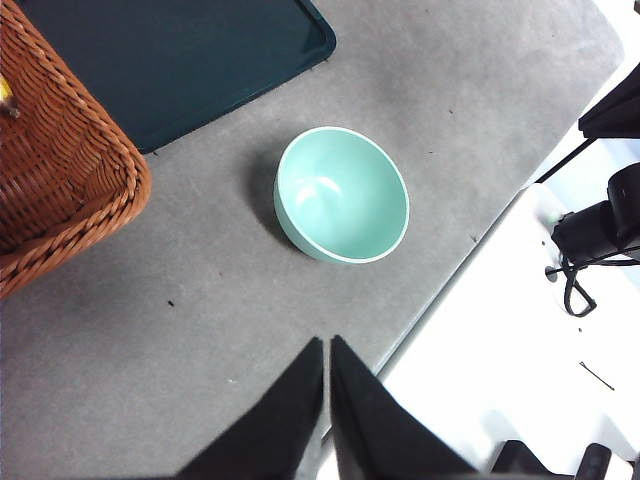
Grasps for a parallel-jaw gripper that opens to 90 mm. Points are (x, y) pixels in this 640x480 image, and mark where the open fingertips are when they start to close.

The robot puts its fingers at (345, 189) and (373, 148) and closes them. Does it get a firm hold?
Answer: Yes

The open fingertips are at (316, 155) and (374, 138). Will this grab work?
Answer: No

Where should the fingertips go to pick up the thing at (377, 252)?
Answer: [[239, 202], [306, 210]]

